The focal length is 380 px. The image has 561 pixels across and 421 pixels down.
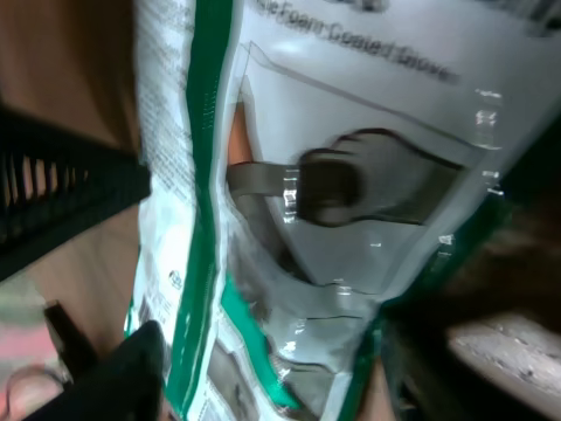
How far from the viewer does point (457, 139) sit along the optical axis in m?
0.071

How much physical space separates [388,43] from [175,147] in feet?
0.282

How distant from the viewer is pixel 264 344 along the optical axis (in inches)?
5.08

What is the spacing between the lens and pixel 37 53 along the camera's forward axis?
0.239 metres

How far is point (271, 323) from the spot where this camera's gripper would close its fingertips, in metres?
0.029

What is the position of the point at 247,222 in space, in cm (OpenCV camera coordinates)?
(-1.1, 0.4, 12.1)

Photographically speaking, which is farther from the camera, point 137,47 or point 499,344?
point 137,47

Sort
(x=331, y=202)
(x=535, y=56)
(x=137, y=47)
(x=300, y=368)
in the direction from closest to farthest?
(x=535, y=56)
(x=331, y=202)
(x=300, y=368)
(x=137, y=47)

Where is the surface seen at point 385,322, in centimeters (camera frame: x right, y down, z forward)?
(2.5, 2.7, 9.3)

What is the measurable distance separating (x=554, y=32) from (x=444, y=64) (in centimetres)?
1.6

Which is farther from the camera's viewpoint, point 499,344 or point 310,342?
point 310,342

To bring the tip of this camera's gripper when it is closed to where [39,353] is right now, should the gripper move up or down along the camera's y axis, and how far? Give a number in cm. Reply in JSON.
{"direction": "down", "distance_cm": 27.9}

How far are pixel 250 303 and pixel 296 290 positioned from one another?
0.023 m

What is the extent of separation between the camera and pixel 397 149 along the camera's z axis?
0.079m

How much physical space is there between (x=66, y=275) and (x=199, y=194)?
0.323 meters

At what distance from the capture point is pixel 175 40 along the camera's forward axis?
0.121 meters

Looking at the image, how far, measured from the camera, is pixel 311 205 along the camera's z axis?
0.330 feet

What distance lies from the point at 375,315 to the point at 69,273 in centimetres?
35.4

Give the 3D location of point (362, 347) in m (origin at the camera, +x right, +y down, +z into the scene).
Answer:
(0.022, 0.037, 0.102)

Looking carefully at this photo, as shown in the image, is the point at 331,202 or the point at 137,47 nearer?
the point at 331,202

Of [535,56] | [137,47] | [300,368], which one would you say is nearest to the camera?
[535,56]

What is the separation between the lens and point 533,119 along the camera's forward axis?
62mm

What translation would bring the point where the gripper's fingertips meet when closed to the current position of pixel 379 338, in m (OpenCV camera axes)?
(0.029, -0.002, 0.002)

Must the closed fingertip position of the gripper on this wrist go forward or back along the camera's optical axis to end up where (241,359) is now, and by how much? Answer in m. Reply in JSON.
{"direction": "forward", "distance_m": 0.046}

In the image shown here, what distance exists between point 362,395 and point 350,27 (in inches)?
3.76

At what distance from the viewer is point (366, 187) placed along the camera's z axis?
0.088 m

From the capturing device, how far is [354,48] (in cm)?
7.9
